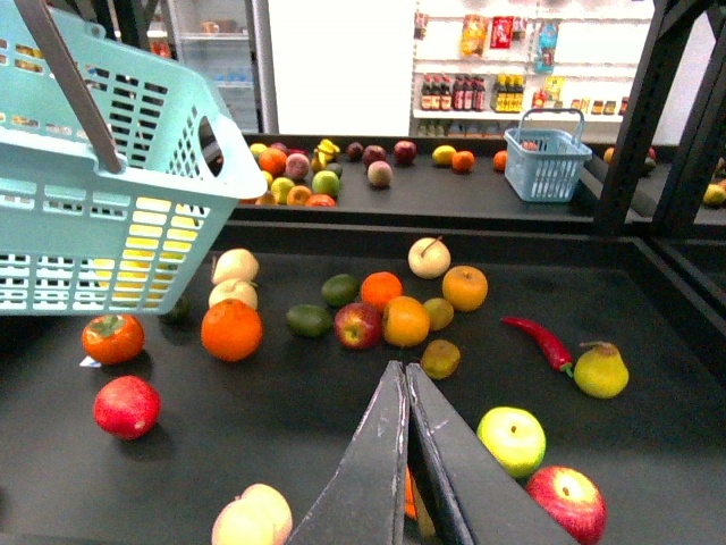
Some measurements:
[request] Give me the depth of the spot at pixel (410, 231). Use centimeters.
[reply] 105.6 centimeters.
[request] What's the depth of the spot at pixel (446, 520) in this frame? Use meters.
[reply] 0.068 meters.
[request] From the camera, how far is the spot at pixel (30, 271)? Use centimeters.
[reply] 38.0 centimeters.
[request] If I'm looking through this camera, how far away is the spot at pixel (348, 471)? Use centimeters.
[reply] 6.7 centimeters.
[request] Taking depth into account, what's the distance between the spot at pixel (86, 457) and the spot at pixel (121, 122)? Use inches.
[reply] 17.0 inches.
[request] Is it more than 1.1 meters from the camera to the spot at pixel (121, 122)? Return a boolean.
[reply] False
